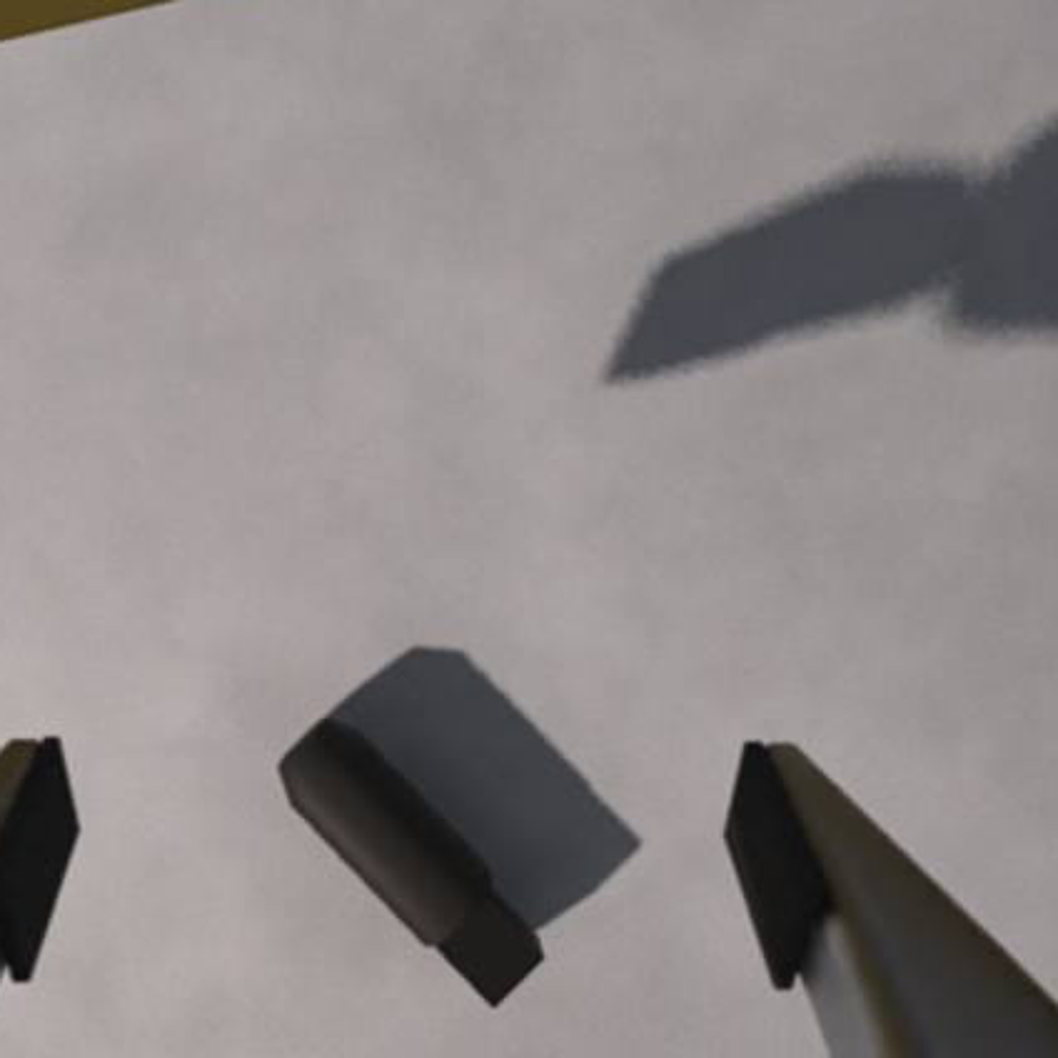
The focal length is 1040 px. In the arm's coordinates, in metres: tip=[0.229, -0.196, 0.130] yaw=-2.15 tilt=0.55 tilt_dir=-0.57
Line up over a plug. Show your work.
Plug: pixel (407, 857)
Where the gripper would land: (401, 679)
Gap right in the picture ≈ 0.002 m
Gap up in the picture ≈ -0.026 m
Picture right, in the arm's axes = (cos(yaw), sin(yaw)) = (cos(-2.15), sin(-2.15)) = (-0.547, -0.837)
Picture up, in the arm's axes = (-sin(yaw), cos(yaw)) = (0.837, -0.547)
Move = gap right × picture right + gap up × picture up = 0.002 × (-0.547, -0.837) + (-0.026) × (0.837, -0.547) = (-0.023, 0.013) m
Target = tip + move = (0.229, -0.196) + (-0.023, 0.013) = (0.206, -0.183) m
Length of the move = √((-0.023)² + 0.013²) = 0.026 m
Lined up already (within 0.02 m)? 0.026 ≥ 0.02, so no
